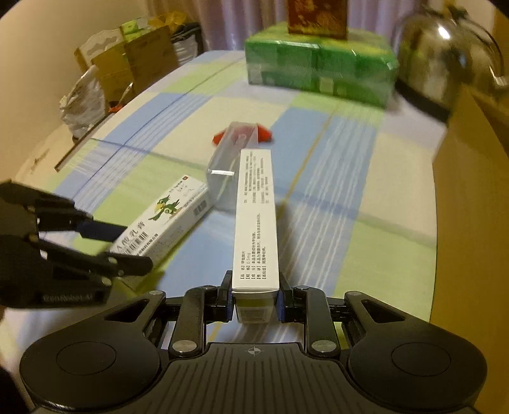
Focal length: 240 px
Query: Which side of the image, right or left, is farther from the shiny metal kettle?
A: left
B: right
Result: A
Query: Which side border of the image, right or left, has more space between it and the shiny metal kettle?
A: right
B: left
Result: B
